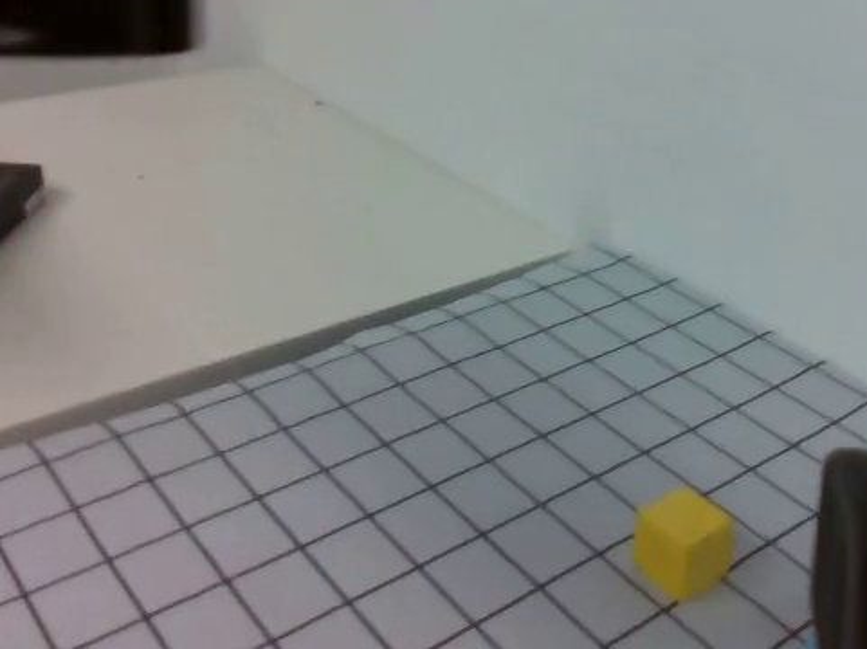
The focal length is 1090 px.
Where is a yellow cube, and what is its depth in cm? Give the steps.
Position in the image: (684, 543)
Edge pixels: (641, 571), (729, 512)
Apparent size = √((729 - 641)² + (571 - 512)²) = 106 px
Actual size ≈ 5.3 cm
Distance from the camera = focal length × actual size / apparent size = 1090 × 5.3 / 106 = 54.5 cm
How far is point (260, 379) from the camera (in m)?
0.682
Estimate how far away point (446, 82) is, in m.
0.963
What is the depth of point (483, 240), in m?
0.881
